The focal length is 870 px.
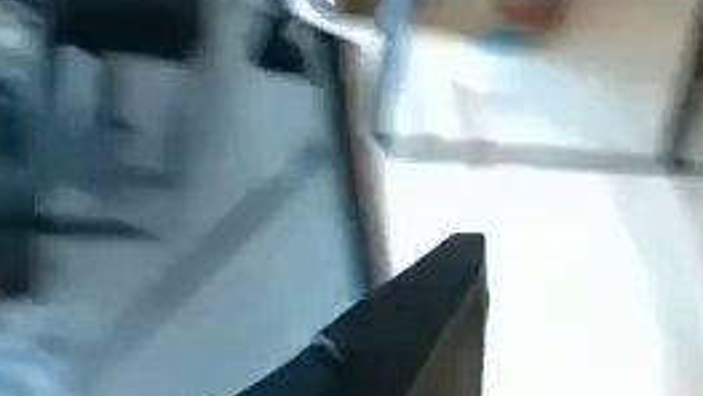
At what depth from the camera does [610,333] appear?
0.434 metres

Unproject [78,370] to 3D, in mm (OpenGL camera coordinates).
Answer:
(-1200, -776, -4403)

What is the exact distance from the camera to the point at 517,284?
50.7cm

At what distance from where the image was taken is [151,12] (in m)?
3.464

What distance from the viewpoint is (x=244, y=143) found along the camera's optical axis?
3162mm

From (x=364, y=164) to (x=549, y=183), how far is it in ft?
0.701

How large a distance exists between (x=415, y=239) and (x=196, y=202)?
3014 millimetres

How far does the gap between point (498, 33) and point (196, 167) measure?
3.262 meters

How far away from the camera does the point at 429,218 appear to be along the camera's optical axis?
1.968 ft

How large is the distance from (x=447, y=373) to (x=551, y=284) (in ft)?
1.352

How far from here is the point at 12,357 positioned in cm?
431.9

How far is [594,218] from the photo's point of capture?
1.478 ft

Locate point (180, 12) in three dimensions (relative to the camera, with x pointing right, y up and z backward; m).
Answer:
(-0.638, 0.722, -3.520)

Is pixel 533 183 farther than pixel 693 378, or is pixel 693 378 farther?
pixel 533 183

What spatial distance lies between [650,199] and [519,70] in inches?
3.79

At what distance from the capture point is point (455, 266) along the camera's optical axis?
0.096 m

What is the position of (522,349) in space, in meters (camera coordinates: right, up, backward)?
(0.099, -0.088, -0.500)

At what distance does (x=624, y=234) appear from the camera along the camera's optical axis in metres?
0.429

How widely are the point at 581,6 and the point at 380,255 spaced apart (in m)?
0.292
